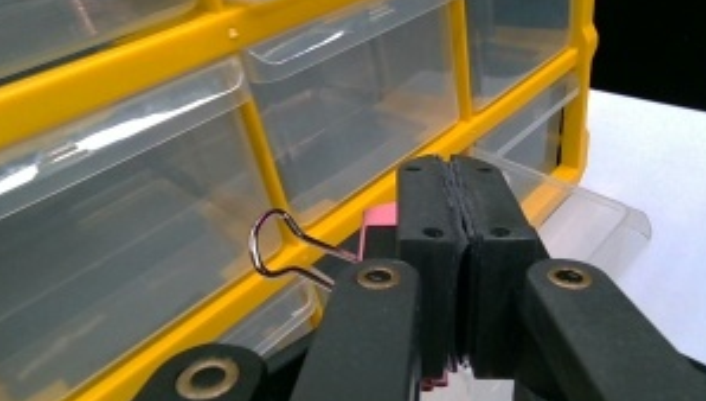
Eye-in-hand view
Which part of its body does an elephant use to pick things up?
An elephant uses its trunk to pick things up.

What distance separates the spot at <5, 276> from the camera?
15.1 cm.

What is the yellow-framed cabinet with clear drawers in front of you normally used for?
It is normally used for storing and sorting small items.

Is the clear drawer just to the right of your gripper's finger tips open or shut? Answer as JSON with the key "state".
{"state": "open"}

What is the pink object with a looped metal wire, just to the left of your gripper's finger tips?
It is a binder clip.

